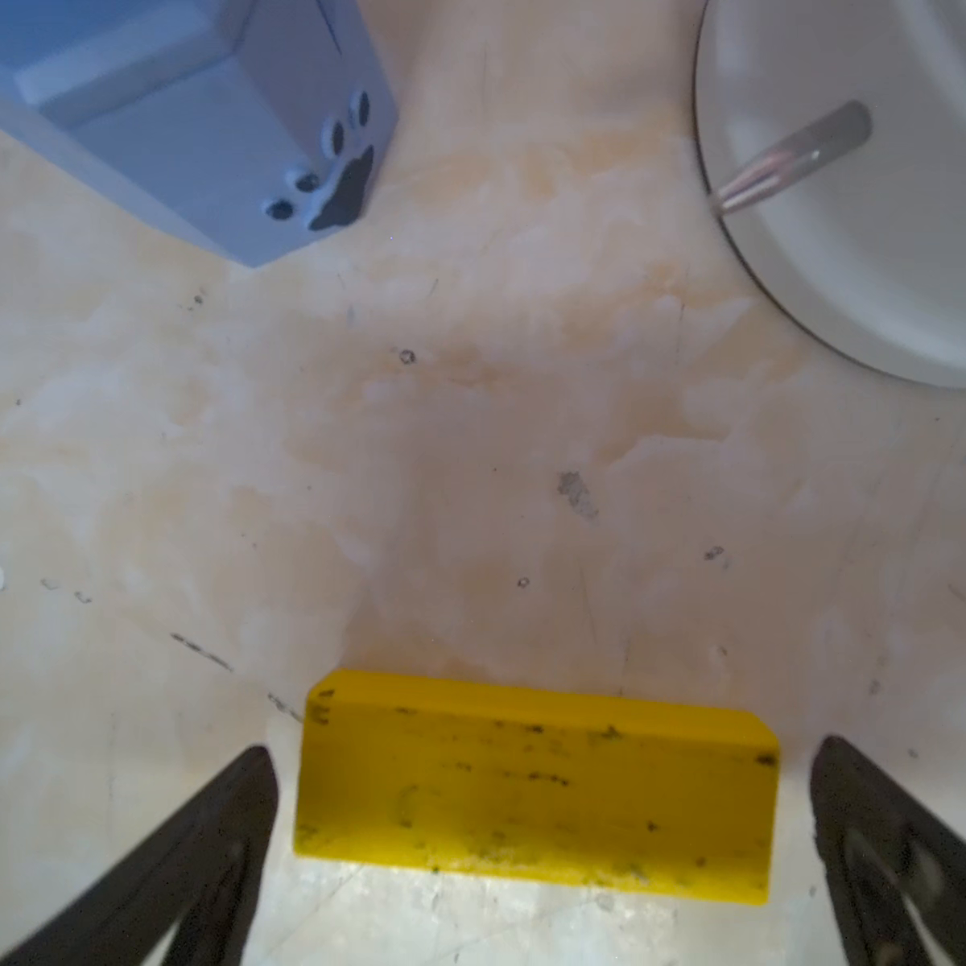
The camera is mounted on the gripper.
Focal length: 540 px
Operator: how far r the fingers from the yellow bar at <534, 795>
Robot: Roughly 0.009 metres.
